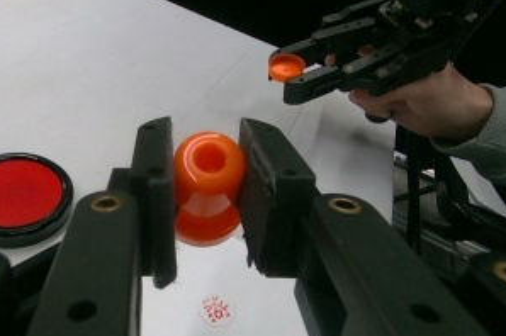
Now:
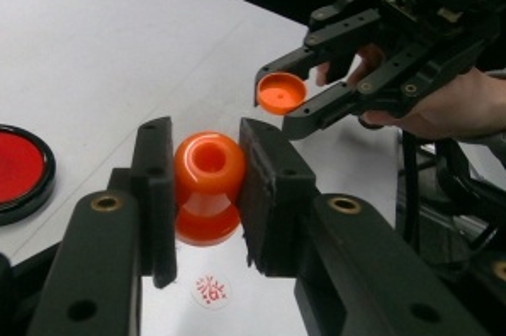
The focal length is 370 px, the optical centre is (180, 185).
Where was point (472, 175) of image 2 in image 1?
[471, 201]
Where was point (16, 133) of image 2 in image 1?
[38, 161]
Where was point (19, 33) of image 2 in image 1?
[39, 66]
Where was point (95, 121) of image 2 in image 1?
[109, 149]
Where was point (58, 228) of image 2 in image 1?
hidden
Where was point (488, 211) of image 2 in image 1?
[488, 237]
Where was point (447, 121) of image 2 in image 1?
moved
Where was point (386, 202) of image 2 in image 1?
hidden
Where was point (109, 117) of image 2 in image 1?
[122, 146]
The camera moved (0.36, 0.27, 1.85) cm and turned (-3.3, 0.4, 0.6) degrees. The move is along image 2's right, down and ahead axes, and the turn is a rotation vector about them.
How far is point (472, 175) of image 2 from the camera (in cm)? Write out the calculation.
Match in image 1: (471, 201)
Lens distortion: small
With the camera's turn undone = (471, 201) rotated by (3.3, -0.4, -0.6) degrees = (467, 177)
Shift in x = 467 - 472 = -5 px, too small to triangulate
Depth: about 77.0 cm
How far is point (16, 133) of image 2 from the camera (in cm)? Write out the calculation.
Match in image 1: (38, 161)
Lens distortion: small
With the camera's turn undone = (38, 161) rotated by (3.3, -0.4, -0.6) degrees = (34, 141)
Shift in x = 34 - 16 = 18 px
Pixels from centre = 34 - 180 = -146 px
Depth = (focal length * move right - pixels from centre * move ahead) / shift = (370 * 0.36 - (-146) * 1.85) / 18 = (133.2 - (-270.1)) / 18 = 403.3 / 18 = 22.4 cm
